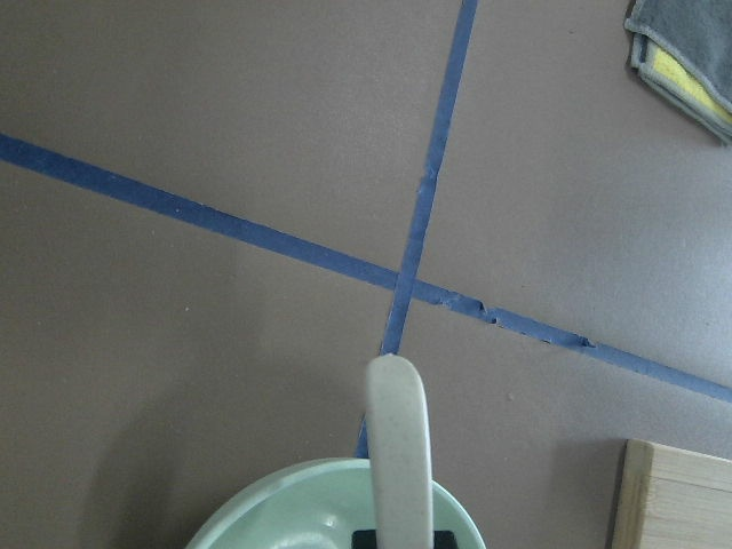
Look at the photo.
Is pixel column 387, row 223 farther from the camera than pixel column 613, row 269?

no

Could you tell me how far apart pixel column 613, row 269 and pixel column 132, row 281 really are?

27.7 centimetres

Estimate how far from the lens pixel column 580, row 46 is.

33.3 centimetres

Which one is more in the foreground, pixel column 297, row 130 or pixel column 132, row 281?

pixel column 132, row 281

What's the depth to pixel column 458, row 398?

28.0 centimetres

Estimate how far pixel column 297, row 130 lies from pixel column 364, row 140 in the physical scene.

3.4 centimetres

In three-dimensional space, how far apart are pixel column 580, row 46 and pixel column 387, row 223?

18.2 centimetres

